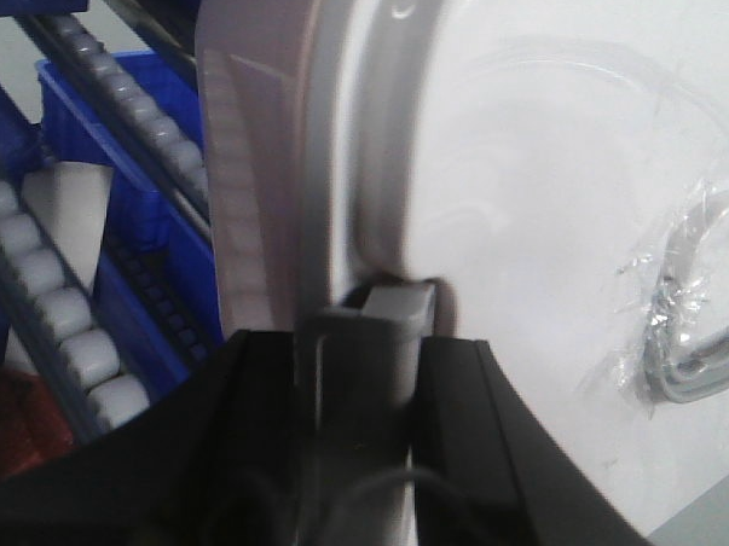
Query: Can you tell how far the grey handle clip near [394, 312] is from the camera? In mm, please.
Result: Roughly 106 mm
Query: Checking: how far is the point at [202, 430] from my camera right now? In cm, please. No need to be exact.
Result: Roughly 8 cm
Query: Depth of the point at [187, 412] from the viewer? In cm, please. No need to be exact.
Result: Roughly 8 cm
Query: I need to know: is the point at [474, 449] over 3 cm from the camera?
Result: Yes
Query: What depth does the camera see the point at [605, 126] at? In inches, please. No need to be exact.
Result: Roughly 6 in
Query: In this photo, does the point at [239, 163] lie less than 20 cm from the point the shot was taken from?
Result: Yes
